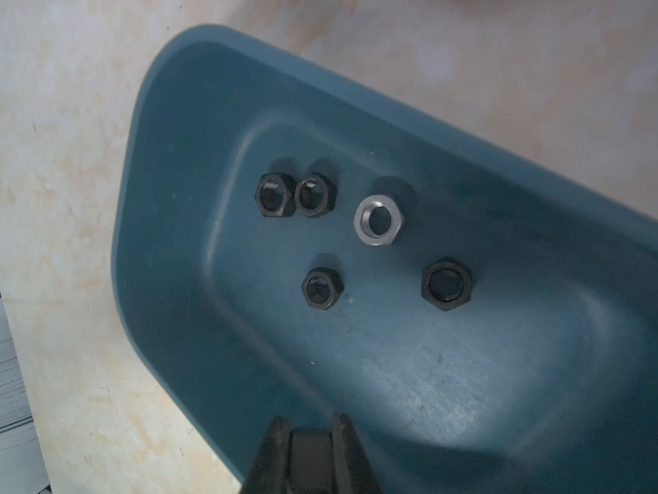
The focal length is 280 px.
Q: Given the spot at <53, 365> and the spot at <467, 269>, return the one closer to the camera.
A. the spot at <53, 365>
B. the spot at <467, 269>
A: B
Q: Tell me the distance from the viewpoint to the spot at <546, 428>.
A. 12.9 centimetres
B. 21.4 centimetres
A: A
Q: How far away from the viewer does the spot at <261, 27> sit?
A. 6.8 centimetres
B. 26.9 centimetres
C. 10.8 centimetres
D. 17.0 centimetres
A: D
Q: Depth to the spot at <332, 37>, please.
A. 6.8 centimetres
B. 22.7 centimetres
C. 10.2 centimetres
D. 15.2 centimetres
A: D
Q: For this image, is the camera closer to the spot at <299, 171> or not, when compared with the spot at <22, 461>?
A. Yes
B. No
A: A
Q: I want to know how far the spot at <22, 461> is from the spot at <53, 365>.
A. 27.7 centimetres
B. 18.6 centimetres
A: A
